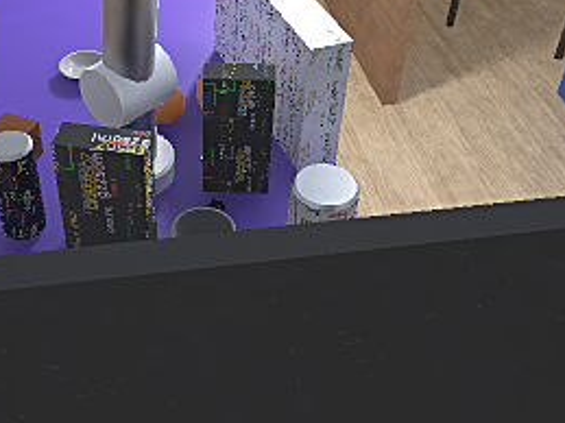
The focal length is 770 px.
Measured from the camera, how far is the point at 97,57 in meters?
1.16

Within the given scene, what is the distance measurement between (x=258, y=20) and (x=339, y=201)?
0.32m

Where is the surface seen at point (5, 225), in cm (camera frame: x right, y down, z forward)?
(-32.7, 1.8, 88.3)

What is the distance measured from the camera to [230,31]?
1133mm

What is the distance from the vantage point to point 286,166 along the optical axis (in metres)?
1.03

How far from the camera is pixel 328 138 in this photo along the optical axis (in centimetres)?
100.6

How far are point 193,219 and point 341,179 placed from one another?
0.17m

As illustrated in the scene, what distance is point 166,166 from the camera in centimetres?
96.2

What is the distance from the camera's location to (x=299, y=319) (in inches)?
15.17

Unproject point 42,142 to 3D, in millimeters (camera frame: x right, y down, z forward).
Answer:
(-331, -93, 1027)

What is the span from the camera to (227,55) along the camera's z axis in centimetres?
117.0

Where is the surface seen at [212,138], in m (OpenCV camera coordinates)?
(-0.084, -0.088, 0.921)

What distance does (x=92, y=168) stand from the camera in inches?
30.91

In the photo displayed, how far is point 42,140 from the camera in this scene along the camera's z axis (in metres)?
1.03
